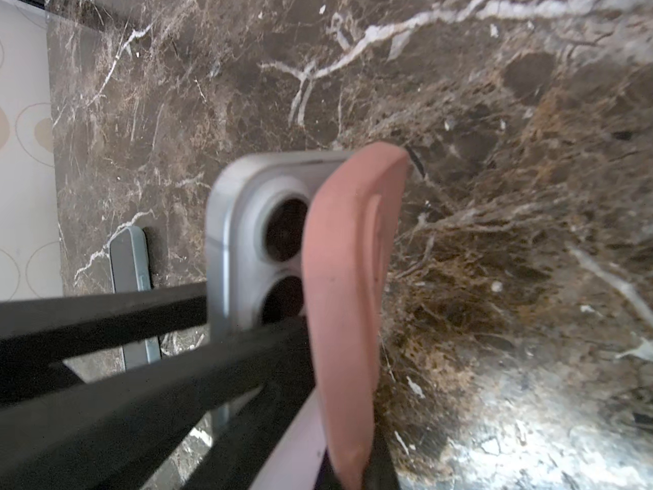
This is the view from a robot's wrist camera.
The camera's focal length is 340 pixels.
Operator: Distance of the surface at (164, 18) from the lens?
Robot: 30.7 cm
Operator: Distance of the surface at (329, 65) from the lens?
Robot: 17.8 cm
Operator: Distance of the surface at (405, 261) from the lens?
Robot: 14.9 cm
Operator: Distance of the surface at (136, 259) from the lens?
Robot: 33.7 cm
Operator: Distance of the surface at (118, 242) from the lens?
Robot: 36.7 cm
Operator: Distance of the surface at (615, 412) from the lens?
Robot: 9.8 cm
